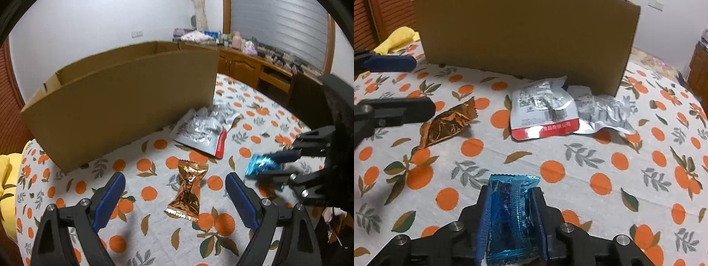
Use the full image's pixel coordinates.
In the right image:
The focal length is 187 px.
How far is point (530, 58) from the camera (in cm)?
20.7
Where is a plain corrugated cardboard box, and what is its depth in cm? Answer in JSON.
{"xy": [527, 34], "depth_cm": 18.4}
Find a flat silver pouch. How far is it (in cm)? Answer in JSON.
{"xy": [542, 111], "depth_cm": 17.3}
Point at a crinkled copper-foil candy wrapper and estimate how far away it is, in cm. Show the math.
Pixel: (447, 123)
Edges: (441, 113), (454, 136)
Apparent size = √((454 − 441)² + (136 − 113)²) = 26 px
Actual size ≈ 2.5 cm
Distance = focal length × actual size / apparent size = 187 × 2.5 / 26 = 18.0 cm
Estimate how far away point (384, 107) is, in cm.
10.0
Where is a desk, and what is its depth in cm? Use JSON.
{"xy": [651, 184], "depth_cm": 13.0}
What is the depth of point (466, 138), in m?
0.17
